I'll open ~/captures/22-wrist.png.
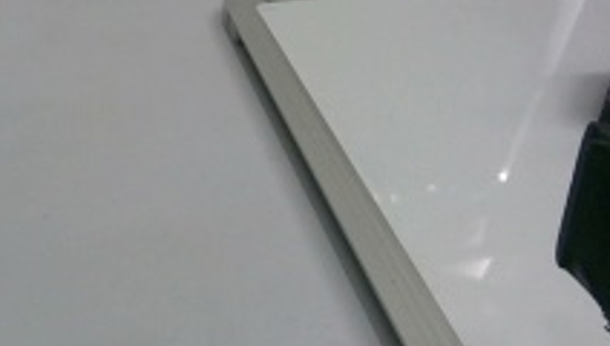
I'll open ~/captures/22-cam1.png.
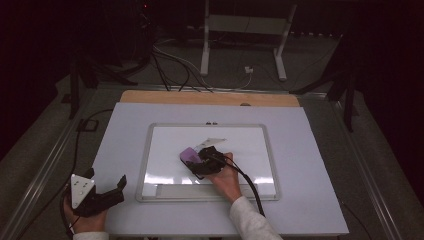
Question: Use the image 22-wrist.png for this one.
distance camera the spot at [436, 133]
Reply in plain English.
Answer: That's 273 mm.

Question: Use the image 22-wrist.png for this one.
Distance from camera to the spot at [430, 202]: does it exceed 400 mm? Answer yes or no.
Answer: No

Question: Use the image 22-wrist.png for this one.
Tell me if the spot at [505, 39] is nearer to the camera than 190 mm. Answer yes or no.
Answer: No

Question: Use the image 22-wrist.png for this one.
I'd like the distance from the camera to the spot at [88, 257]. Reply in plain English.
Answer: Close to 212 mm.

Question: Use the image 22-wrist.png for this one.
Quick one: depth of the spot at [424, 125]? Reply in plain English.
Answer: Around 277 mm.

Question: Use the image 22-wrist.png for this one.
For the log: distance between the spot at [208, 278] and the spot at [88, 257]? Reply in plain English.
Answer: ~43 mm

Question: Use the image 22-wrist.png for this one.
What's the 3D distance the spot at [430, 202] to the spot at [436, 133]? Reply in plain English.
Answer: I get 43 mm.

